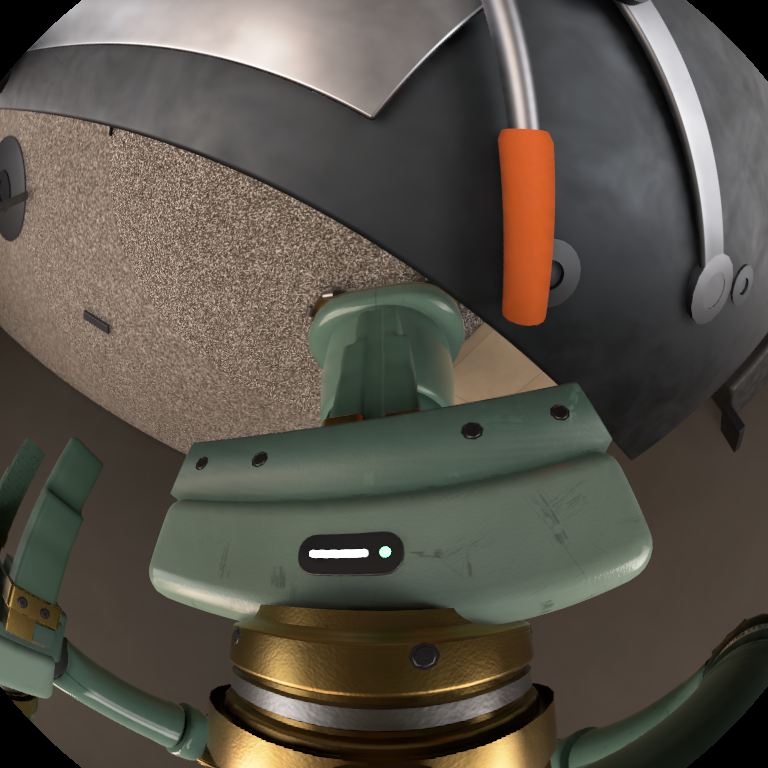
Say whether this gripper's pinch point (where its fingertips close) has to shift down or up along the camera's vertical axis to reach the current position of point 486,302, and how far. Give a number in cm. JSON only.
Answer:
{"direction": "up", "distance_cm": 2.0}

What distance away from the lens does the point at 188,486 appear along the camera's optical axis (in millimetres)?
64

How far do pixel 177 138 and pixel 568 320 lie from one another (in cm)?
27.0

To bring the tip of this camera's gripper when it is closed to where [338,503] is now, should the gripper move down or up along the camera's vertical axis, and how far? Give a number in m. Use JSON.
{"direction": "down", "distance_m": 0.053}

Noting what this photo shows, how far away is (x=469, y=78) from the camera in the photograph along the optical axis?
81 millimetres

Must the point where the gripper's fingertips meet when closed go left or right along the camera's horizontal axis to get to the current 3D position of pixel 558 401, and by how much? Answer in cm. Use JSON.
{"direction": "right", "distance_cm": 4.2}

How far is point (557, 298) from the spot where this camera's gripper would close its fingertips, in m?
0.113

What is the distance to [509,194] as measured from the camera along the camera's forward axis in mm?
105

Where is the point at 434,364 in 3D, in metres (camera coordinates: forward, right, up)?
(0.642, 0.111, 0.043)

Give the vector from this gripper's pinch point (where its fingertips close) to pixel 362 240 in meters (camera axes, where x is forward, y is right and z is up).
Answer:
(0.725, -0.068, 0.435)

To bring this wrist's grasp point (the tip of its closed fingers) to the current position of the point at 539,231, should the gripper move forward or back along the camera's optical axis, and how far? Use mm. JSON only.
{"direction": "back", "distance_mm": 41}

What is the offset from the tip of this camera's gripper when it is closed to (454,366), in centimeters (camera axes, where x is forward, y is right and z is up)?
(105.7, 29.6, 4.3)

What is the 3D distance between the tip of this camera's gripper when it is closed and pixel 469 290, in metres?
0.059

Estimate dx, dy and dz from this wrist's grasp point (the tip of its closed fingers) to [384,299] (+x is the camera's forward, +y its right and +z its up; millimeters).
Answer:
(602, 3, 192)

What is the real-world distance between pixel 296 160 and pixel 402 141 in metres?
0.053

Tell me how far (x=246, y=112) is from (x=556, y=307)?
0.215 m

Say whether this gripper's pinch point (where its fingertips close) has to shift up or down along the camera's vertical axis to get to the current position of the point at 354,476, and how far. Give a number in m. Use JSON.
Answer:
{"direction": "down", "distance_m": 0.049}

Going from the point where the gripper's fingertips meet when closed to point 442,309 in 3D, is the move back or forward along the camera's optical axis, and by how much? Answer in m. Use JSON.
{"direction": "forward", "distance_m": 0.611}

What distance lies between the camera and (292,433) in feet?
0.233

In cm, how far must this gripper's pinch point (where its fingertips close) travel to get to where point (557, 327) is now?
12.4
